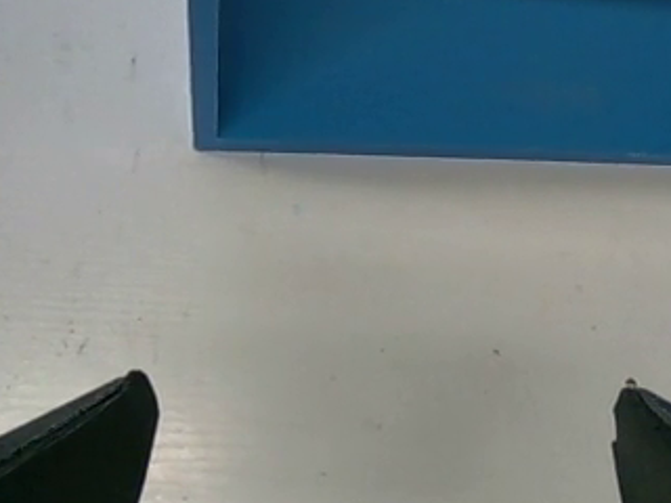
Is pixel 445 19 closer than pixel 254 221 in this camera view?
No

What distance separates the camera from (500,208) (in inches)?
17.97

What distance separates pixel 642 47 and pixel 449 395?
25.5cm

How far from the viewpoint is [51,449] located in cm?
11.2

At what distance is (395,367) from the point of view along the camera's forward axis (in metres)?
0.41

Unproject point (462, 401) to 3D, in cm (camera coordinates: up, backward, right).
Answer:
(-7.7, -41.3, 6.5)

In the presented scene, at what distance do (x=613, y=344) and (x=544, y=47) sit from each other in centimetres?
18.3

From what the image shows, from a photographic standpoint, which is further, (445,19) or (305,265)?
(445,19)

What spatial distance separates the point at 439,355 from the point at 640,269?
133 mm

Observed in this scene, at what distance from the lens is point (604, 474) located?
1.341 ft

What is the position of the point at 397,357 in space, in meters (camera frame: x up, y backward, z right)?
(-0.054, -0.417, 0.032)

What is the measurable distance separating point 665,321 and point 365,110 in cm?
20.5

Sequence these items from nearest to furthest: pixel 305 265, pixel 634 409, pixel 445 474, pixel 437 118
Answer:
1. pixel 634 409
2. pixel 445 474
3. pixel 305 265
4. pixel 437 118

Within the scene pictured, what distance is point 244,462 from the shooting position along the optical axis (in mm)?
388

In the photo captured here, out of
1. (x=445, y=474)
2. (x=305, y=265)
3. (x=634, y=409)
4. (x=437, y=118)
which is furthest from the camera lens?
(x=437, y=118)

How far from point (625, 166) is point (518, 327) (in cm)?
12.7

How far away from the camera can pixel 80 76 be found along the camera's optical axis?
449 millimetres

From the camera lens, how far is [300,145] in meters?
0.44

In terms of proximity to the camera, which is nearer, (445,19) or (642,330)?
(642,330)

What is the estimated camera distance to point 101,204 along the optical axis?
0.42m

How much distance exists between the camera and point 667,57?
19.70 inches

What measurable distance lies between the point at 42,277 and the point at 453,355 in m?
0.21

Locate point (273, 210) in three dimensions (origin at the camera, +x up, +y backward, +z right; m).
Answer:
(0.021, -0.437, -0.031)
